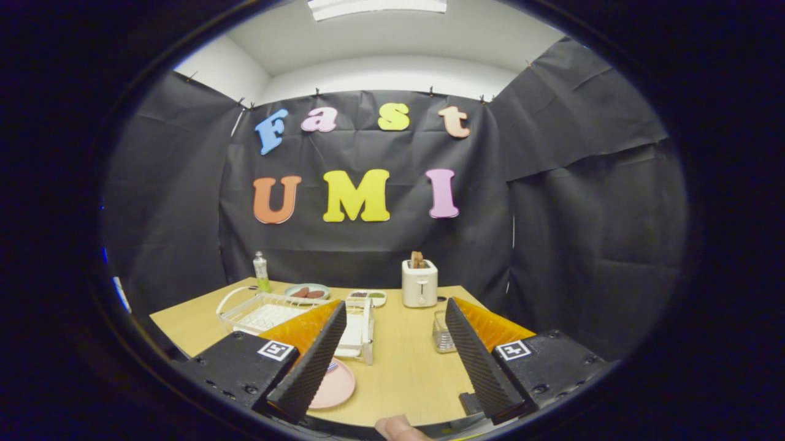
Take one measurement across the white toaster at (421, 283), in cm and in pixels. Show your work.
True span: about 12.3 cm
Edge pixels: (402, 283), (437, 283)
Span in the image = 437 - 402 = 35 px
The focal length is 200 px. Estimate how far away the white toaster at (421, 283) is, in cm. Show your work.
Distance from the camera = focal length * true span / span in the image = 200 * 12.3 / 35 = 70.3 cm
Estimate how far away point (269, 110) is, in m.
0.91
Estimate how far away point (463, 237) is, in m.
1.02
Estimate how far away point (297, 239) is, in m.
0.95
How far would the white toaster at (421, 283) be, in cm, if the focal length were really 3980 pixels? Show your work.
Distance from the camera = focal length * true span / span in the image = 3980 * 12.3 / 35 = 1398.7 cm
